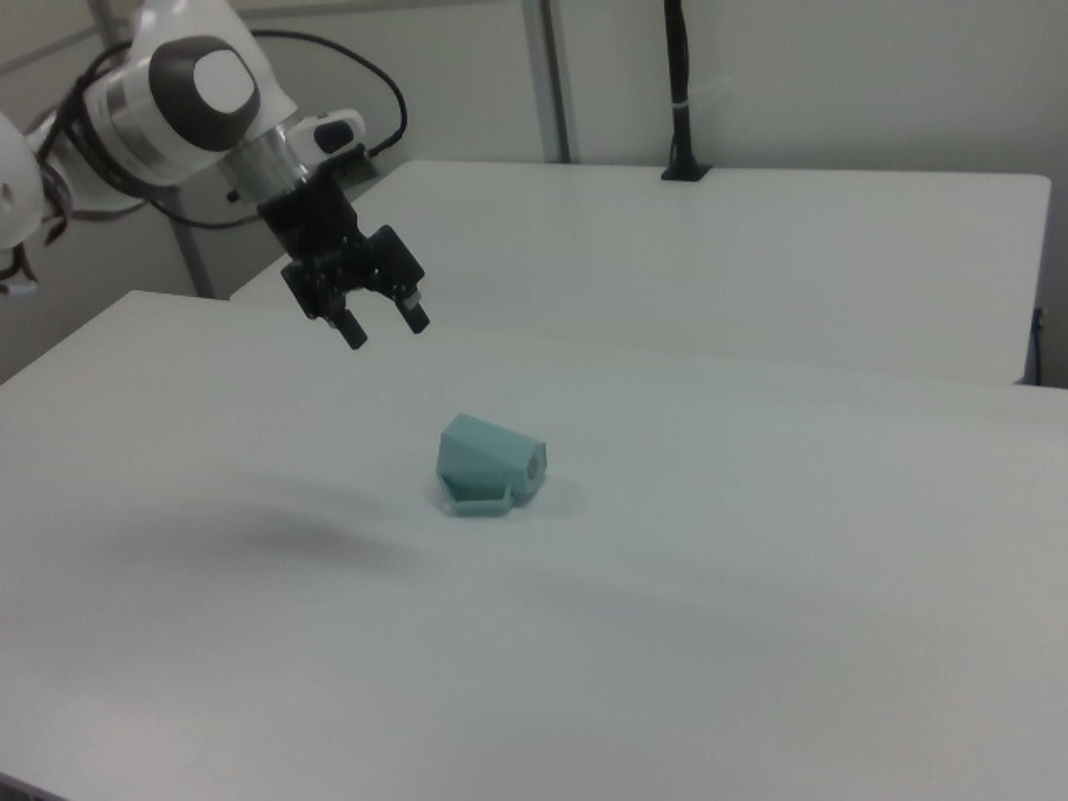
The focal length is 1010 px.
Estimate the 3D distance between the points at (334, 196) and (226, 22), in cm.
16.7
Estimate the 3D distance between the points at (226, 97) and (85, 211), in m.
0.15
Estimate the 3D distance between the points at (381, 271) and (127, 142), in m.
0.25
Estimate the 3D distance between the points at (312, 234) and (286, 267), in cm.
8.9
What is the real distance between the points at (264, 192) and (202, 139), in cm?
10.8
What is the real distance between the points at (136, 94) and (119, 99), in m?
0.02
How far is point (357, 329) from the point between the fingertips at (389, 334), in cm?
4.5
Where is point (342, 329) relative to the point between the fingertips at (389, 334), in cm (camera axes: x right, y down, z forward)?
-4.8, -0.6, 1.2
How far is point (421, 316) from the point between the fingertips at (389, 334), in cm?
5.6
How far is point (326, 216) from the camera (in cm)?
90.8
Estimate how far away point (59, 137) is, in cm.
79.9
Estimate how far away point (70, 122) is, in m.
0.80
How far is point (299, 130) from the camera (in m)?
0.88
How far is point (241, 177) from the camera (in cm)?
88.3
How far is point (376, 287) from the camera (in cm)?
93.9
